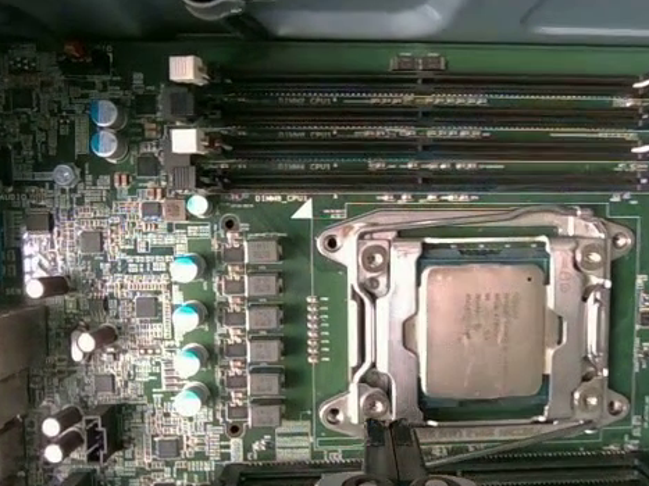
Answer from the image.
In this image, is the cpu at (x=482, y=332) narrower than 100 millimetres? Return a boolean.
true
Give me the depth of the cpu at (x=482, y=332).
That's 17.5 centimetres.
